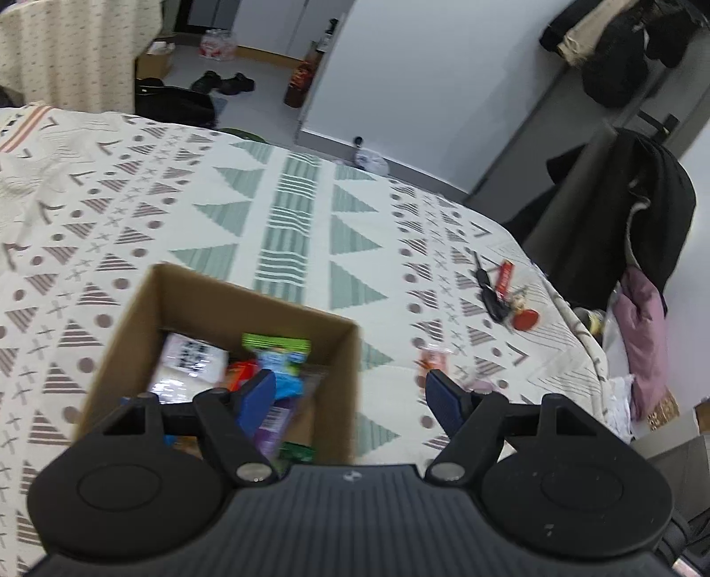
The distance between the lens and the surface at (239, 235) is 363 mm.
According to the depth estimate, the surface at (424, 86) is 1142 mm from the camera.
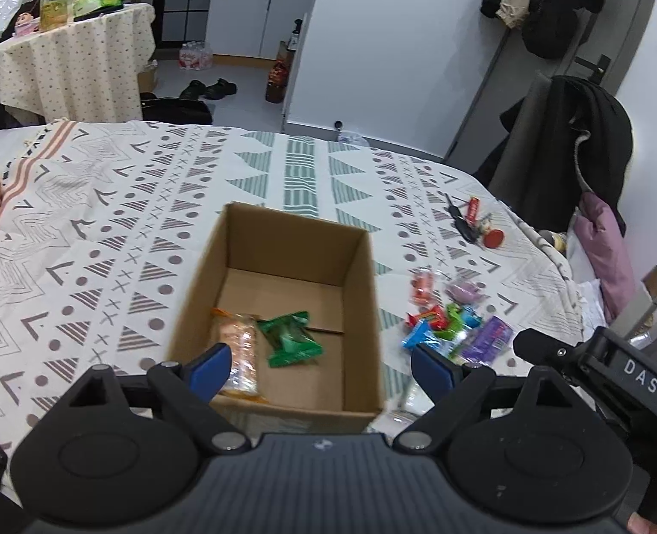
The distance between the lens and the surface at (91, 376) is 72 mm.
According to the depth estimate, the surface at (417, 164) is 651 mm from the camera.
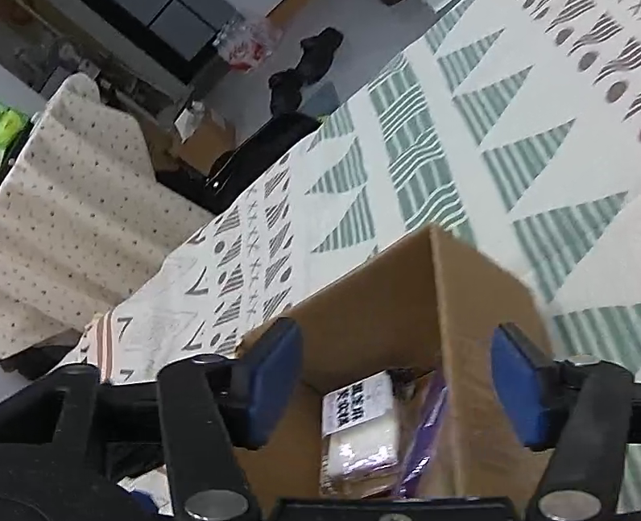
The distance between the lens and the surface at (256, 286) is 594 mm.
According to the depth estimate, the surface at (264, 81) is 2348 mm from the camera.
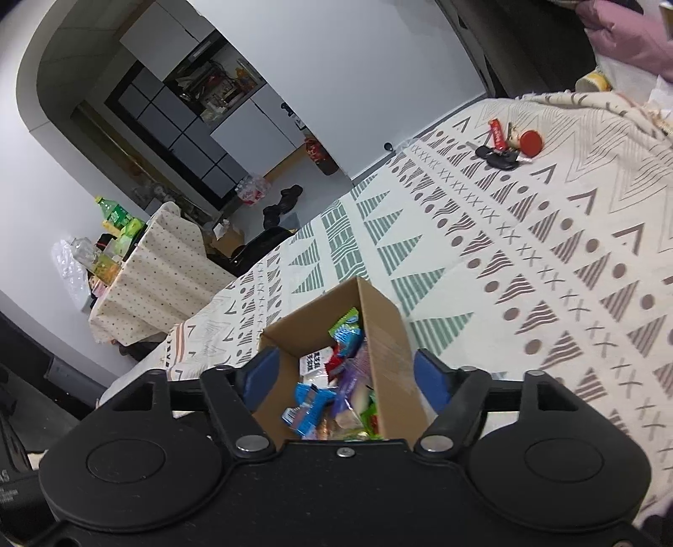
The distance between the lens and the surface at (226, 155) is 2889 mm.
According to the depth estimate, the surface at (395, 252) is 455 mm from the camera.
